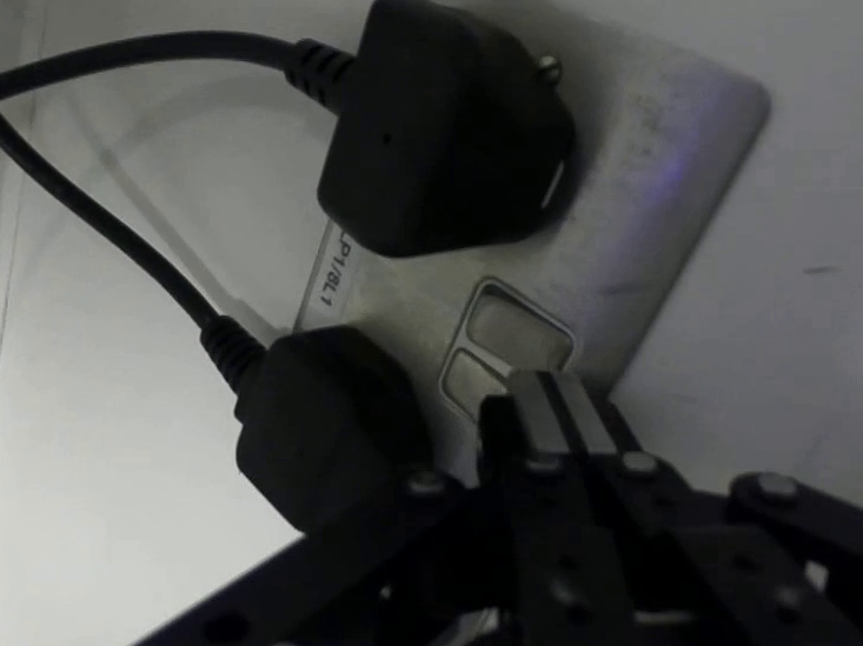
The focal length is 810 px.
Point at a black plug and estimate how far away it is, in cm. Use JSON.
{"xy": [332, 444], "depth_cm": 18.8}
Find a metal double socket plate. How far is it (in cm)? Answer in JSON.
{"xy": [542, 302], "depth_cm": 17.2}
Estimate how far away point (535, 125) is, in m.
0.156
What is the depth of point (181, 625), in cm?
9.2
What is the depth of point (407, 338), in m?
0.198
